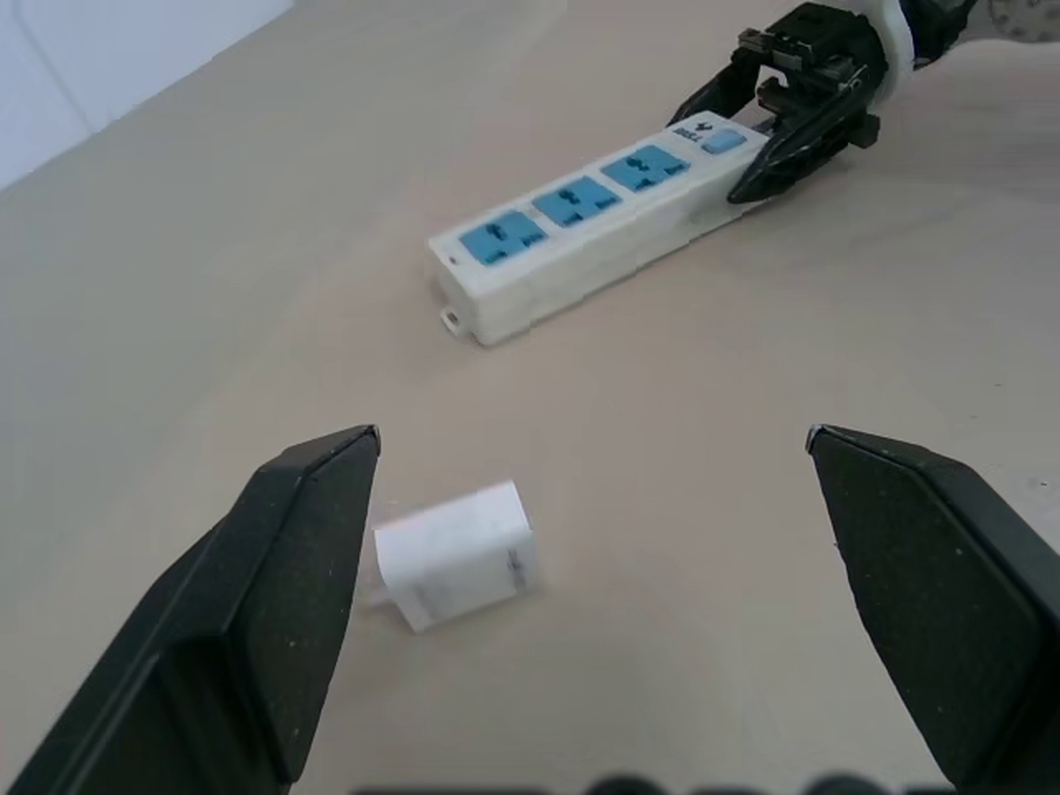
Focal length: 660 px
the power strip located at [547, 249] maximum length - 16.4 cm
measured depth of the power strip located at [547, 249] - 28.4 cm
